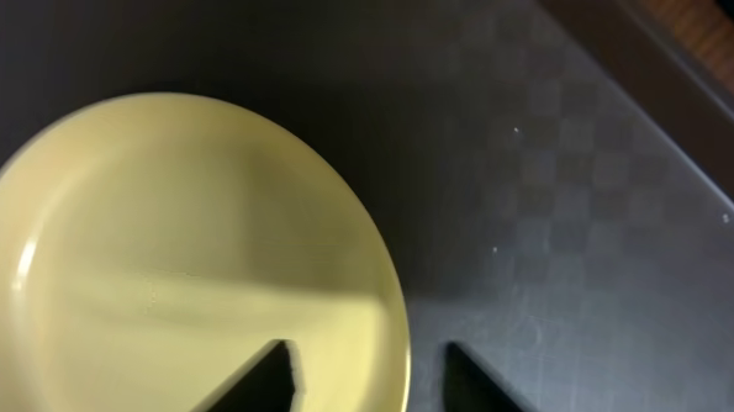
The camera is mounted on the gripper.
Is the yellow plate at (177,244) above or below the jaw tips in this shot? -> above
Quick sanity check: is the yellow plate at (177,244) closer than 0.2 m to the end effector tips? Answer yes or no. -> yes
